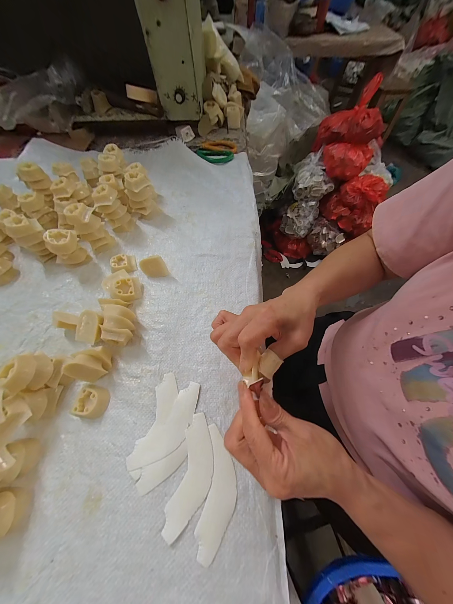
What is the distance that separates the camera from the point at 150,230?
1.363ft

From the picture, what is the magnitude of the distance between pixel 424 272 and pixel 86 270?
0.500 m

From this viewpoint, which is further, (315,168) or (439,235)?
(315,168)

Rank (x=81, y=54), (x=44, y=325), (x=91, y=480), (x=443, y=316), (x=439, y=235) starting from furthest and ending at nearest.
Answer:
(x=81, y=54), (x=44, y=325), (x=91, y=480), (x=439, y=235), (x=443, y=316)

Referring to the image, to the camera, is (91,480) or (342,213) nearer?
(91,480)

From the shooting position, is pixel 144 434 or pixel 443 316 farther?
pixel 144 434

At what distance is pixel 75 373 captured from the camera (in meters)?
0.265

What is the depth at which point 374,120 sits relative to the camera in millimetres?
933

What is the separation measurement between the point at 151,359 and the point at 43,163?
2.112 ft

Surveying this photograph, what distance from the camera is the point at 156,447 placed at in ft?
0.800

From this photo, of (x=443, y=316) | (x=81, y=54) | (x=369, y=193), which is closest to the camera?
(x=443, y=316)

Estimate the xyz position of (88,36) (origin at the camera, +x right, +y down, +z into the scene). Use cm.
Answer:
(-32.1, -61.7, 46.2)

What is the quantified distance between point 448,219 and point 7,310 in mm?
616

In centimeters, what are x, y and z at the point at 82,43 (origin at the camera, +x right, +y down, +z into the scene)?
(-34.6, -62.1, 47.8)

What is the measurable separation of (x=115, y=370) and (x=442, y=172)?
0.464 m

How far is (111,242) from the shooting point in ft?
1.277

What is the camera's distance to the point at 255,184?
3.354 feet

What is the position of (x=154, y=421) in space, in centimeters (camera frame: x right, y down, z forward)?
(-9.3, 15.5, 25.8)

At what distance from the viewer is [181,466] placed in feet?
0.778

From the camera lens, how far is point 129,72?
0.502 metres

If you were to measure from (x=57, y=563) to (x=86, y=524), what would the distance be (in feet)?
0.118

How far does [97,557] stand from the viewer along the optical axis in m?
0.204

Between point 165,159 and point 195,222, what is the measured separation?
228 millimetres
